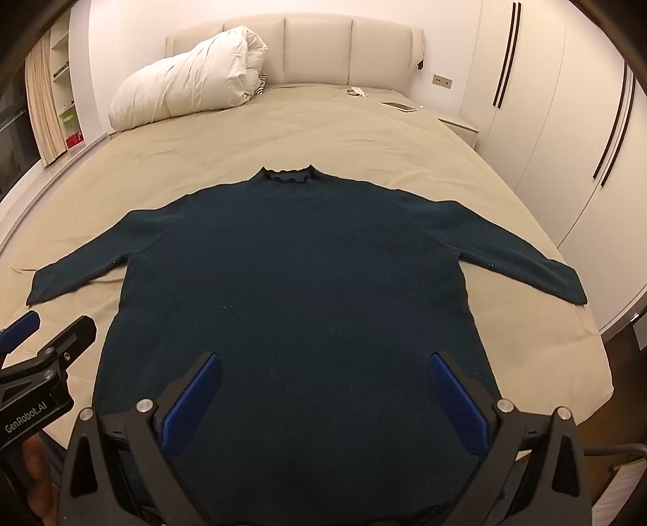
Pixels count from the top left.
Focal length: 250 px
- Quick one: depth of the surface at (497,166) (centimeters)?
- about 138.2cm
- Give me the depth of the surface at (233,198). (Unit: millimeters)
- about 382mm
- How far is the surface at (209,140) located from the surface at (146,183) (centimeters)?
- about 26.1cm
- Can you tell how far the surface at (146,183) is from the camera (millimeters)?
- about 457mm
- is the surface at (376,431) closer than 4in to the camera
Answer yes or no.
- no
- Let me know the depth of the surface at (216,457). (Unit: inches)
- about 6.3in
